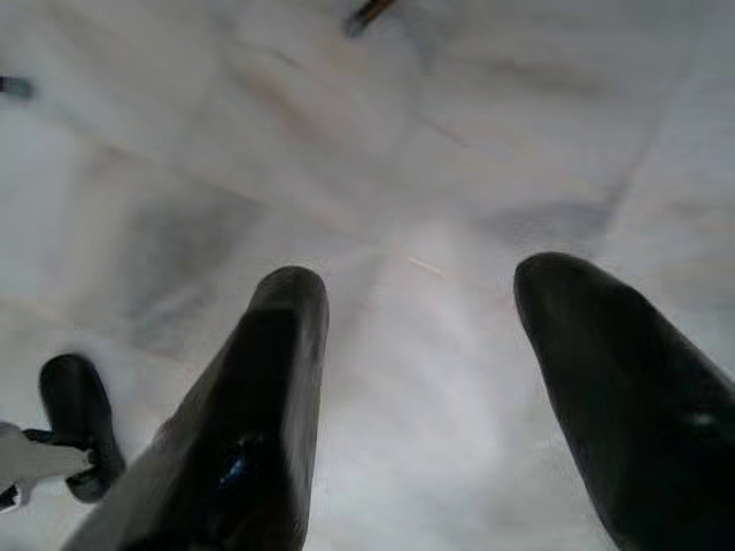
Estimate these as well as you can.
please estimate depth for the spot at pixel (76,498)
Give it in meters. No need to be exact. Around 0.61 m.
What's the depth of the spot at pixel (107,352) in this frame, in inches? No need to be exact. The spot at pixel (107,352) sits about 24 in away.
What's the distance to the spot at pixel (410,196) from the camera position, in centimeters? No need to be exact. Around 65 cm.
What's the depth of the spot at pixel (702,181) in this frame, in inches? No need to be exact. Roughly 30 in from the viewpoint.
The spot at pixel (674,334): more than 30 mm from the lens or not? yes
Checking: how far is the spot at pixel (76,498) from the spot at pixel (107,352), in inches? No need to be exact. It's about 8 in.
